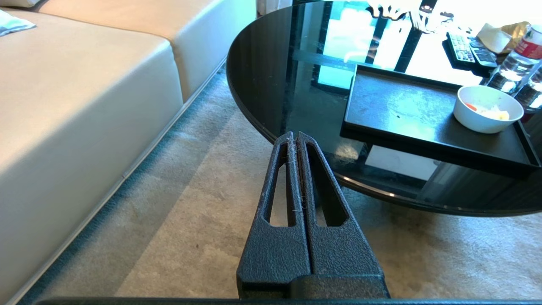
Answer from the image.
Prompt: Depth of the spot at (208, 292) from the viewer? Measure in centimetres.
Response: 75.2 cm

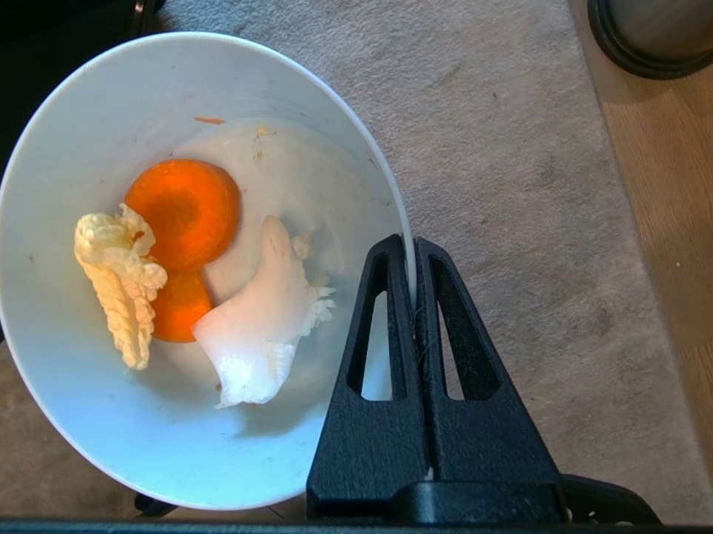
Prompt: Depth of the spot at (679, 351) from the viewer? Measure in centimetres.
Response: 73.4 cm

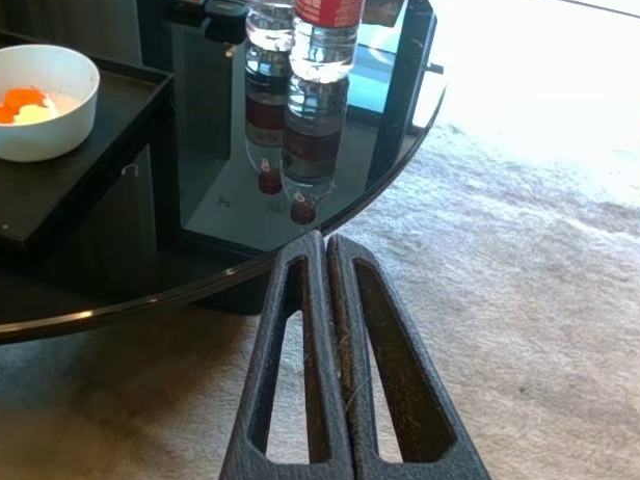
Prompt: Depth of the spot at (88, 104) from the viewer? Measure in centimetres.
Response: 54.2 cm

